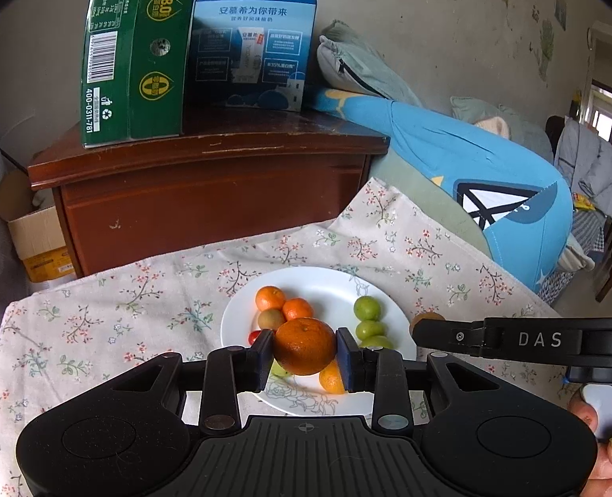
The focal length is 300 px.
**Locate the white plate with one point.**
334,278

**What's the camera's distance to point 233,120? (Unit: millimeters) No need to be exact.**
It's about 388 millimeters away.

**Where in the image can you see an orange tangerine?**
305,345

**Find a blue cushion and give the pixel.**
485,180

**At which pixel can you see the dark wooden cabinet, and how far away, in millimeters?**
211,188, 353 millimeters

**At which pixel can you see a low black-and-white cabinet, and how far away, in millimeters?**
I'd need a view that shows the low black-and-white cabinet, and this one doesn't.

